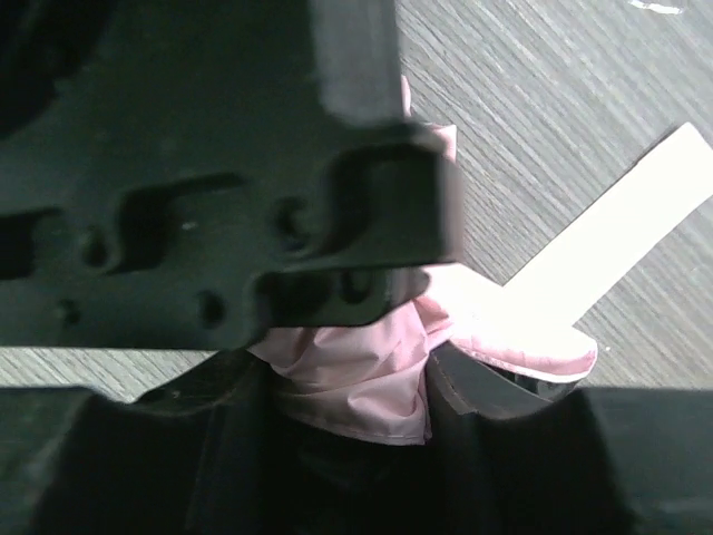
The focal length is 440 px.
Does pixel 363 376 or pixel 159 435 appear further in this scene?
pixel 363 376

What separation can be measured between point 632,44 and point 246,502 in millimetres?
217

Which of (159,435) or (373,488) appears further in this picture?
(373,488)

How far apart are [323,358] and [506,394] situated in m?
0.038

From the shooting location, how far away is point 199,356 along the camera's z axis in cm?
14.8

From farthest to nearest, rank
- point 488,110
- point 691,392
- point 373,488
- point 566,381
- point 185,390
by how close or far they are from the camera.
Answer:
point 488,110 > point 566,381 > point 373,488 > point 185,390 > point 691,392

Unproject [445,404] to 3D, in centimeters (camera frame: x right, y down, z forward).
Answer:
(1.4, 2.3, 7.2)

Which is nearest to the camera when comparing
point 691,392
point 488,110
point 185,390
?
point 691,392

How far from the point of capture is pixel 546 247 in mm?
169

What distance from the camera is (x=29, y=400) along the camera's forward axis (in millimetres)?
33

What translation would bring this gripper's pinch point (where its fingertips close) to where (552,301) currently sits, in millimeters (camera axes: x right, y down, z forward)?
(78, -5, 18)

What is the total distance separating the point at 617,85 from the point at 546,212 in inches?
2.51

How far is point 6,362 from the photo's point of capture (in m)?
0.139

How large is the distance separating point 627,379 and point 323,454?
135 mm

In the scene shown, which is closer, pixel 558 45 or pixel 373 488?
pixel 373 488

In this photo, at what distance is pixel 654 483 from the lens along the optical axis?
0.030m

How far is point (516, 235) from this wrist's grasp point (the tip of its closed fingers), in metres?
0.072

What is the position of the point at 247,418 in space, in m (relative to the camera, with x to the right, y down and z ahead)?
(-0.019, 0.026, 0.075)

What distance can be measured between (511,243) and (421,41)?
3.34 inches

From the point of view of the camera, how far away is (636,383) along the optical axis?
171 millimetres

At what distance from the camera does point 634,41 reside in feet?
0.592

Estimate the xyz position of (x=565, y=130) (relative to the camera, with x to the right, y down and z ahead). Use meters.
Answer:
(0.083, -0.054, 0.173)

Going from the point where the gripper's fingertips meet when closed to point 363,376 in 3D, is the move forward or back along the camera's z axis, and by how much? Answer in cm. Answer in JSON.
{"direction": "back", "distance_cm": 5.4}

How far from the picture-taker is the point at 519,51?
0.172 meters

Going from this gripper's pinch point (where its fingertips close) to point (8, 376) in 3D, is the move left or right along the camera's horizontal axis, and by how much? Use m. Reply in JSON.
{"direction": "left", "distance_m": 0.110}

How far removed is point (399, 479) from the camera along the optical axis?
0.100 m
